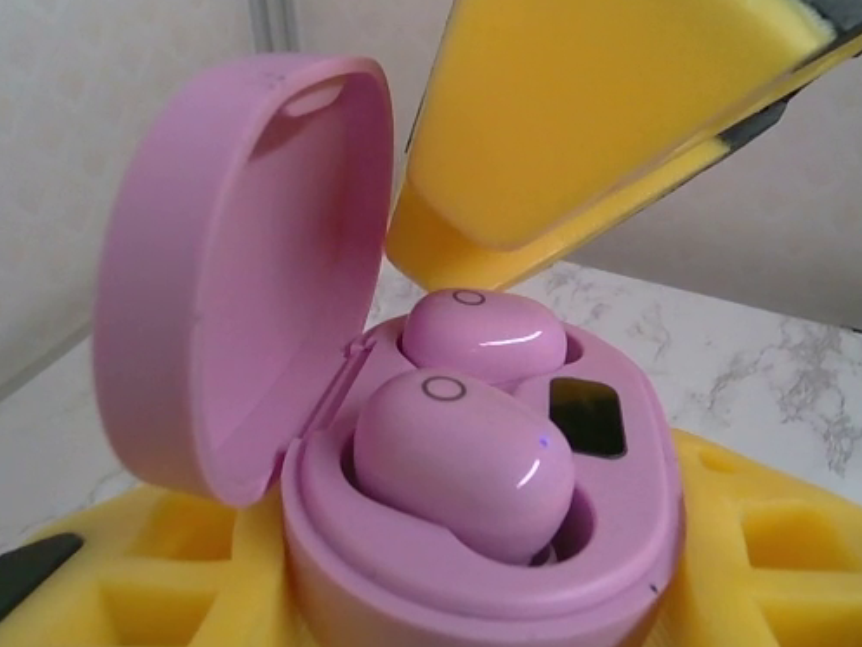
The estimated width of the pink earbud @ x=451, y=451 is 0.013 m.
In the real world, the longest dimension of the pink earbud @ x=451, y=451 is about 0.020 m.
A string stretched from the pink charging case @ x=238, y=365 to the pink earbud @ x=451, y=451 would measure 0.026 m.
